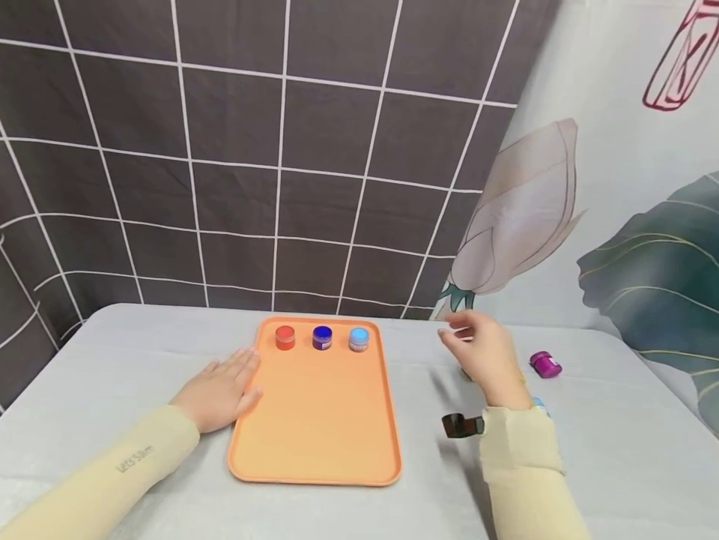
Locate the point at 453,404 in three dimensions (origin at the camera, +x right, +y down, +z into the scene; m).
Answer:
(0.139, 0.224, 0.545)

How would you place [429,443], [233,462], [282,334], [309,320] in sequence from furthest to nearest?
[309,320]
[282,334]
[429,443]
[233,462]

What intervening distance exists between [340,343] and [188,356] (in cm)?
24.8

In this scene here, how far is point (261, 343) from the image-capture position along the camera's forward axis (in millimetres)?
577

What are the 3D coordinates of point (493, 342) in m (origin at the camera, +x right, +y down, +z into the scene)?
(0.157, 0.096, 0.434)

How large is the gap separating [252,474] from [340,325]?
0.975 ft

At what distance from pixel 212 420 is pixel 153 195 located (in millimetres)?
365

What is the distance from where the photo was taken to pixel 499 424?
1.262 ft

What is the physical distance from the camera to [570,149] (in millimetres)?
533

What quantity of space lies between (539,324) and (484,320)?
12.63 inches

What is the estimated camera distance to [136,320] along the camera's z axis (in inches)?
23.39

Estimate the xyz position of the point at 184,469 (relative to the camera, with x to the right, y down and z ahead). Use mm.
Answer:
(-207, 262, 398)

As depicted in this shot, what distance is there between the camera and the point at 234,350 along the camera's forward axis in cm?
54.5

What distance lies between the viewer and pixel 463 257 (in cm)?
65.0

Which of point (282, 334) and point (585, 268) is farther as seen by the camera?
point (585, 268)

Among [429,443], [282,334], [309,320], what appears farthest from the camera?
[309,320]

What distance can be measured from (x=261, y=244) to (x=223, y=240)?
6.2 cm

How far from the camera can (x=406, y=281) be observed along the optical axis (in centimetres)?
63.1

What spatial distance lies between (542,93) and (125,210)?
61.5 centimetres

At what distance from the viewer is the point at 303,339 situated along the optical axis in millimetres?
616

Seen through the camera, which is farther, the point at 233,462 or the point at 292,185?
the point at 292,185

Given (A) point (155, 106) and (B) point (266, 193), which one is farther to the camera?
(B) point (266, 193)

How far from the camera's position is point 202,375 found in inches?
18.91
